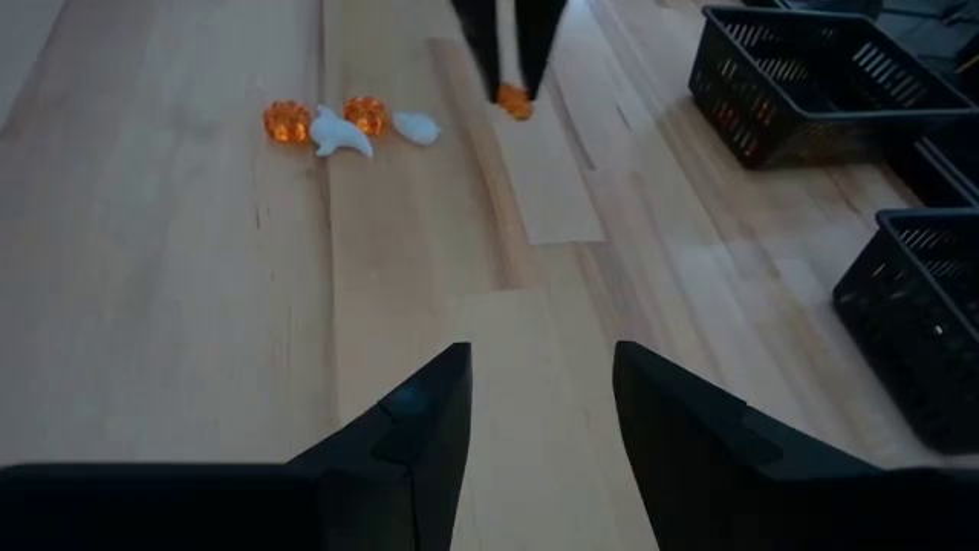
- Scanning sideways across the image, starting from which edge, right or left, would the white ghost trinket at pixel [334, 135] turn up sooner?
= left
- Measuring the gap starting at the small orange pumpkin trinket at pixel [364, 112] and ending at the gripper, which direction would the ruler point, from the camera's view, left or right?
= right
